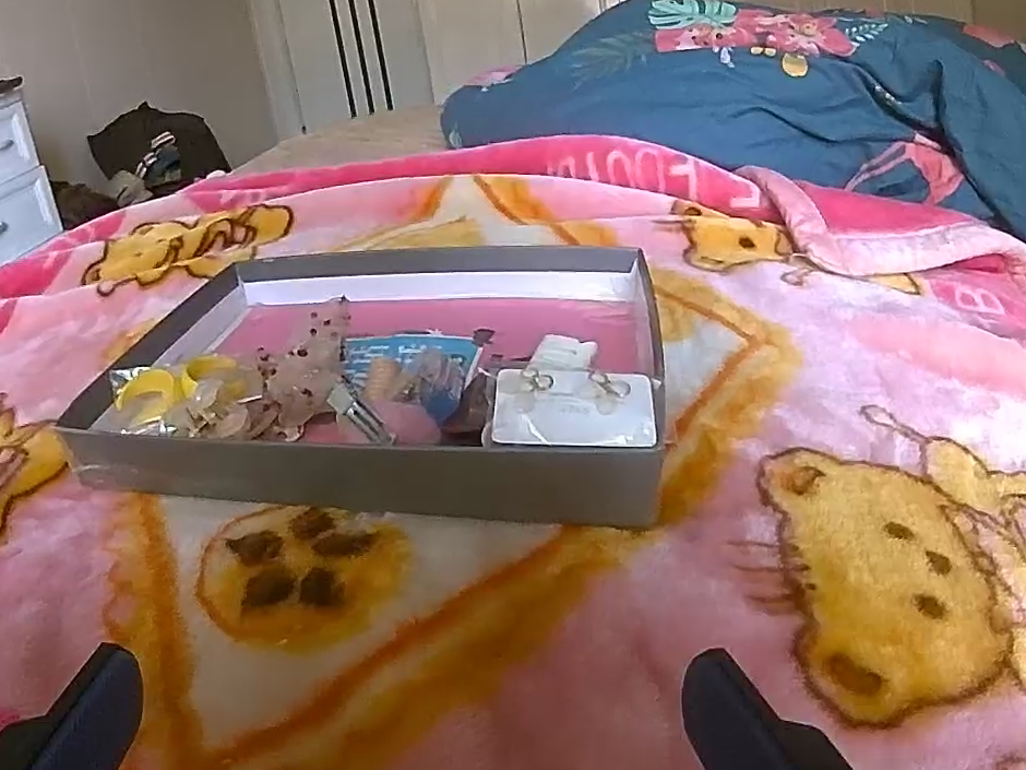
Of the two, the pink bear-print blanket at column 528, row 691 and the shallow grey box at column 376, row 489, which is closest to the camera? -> The pink bear-print blanket
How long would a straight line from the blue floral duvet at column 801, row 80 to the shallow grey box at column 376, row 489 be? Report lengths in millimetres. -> Roughly 581 millimeters
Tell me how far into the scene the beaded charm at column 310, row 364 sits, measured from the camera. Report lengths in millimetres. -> Roughly 318 millimeters
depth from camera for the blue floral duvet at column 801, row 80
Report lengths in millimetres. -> Roughly 484 millimeters
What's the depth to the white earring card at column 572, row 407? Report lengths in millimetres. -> Roughly 257 millimeters
